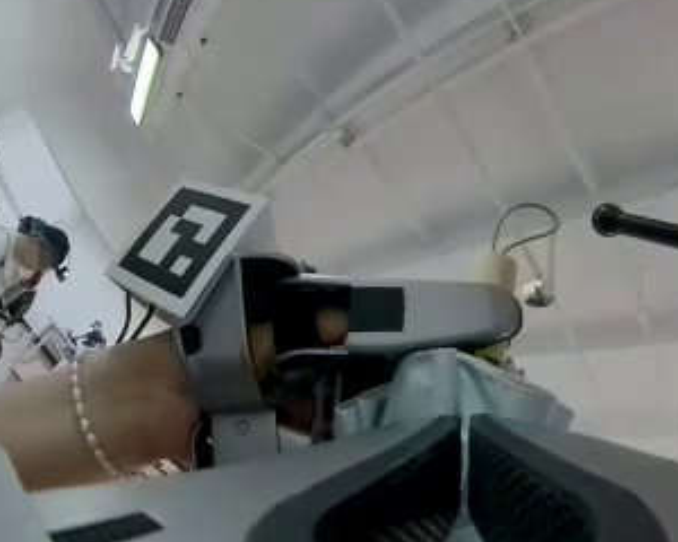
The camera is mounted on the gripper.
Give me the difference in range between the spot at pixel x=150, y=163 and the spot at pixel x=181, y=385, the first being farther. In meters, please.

Roughly 4.47 metres

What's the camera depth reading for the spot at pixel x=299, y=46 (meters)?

Roughly 2.27 metres

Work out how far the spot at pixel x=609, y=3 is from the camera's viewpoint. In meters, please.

Roughly 0.98 metres

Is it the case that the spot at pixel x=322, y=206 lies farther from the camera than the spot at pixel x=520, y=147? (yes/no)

Yes

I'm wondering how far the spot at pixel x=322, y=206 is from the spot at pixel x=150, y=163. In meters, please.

Roughly 2.83 metres

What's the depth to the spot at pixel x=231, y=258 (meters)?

Roughly 0.16 metres

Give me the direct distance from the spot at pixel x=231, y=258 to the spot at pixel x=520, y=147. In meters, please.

Roughly 2.24 metres

